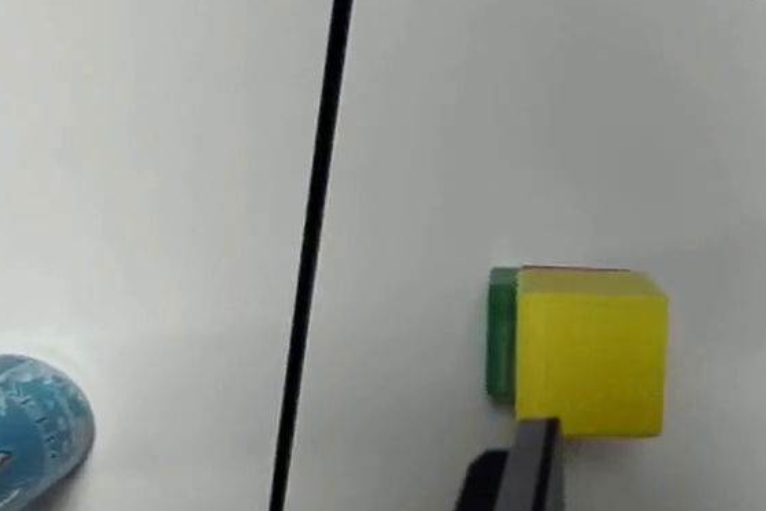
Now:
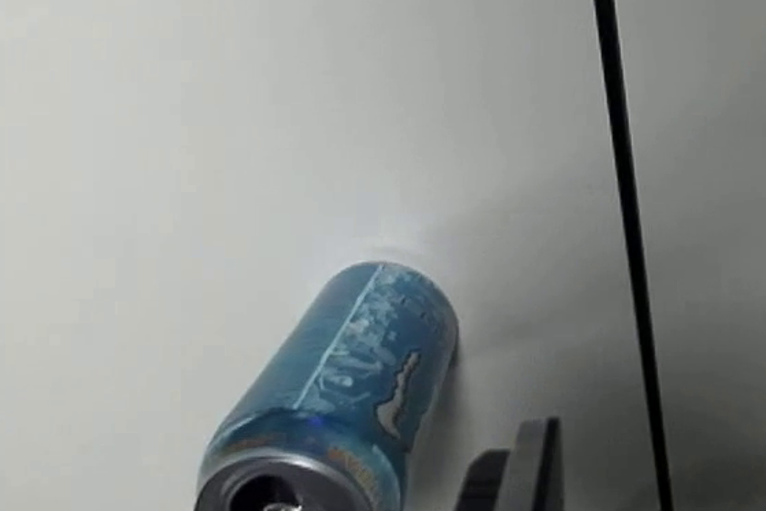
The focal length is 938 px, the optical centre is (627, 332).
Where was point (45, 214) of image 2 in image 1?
out of view
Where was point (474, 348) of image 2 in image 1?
[104, 465]
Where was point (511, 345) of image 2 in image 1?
[143, 474]
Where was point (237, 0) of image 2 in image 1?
out of view
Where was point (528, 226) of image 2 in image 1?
[192, 368]
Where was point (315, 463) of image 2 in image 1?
out of view
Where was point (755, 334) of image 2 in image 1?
out of view
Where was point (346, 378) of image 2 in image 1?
out of view
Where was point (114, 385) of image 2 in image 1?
out of view
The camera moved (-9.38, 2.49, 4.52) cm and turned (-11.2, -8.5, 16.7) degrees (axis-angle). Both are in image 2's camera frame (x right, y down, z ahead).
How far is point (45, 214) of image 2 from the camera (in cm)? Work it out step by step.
Match in image 1: out of view, so can't triangulate
Depth ≈ 41.3 cm
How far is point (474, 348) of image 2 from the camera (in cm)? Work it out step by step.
Match in image 1: (104, 465)
Lens distortion: small
Without the rotation = (104, 465) rotated by (11.2, 8.5, -16.7) degrees = (310, 394)
Parallax in x = 310 - 474 = -164 px
Pixels from centre = 310 - 627 = -317 px
Depth = (focal length × move right - pixels from centre × move ahead) / parallax = (938 × (-9.38) - (-317) × 4.52) / (-164) = (-8798.44 - (-1432.84)) / (-164) = -7365.6 / (-164) = 44.9 cm
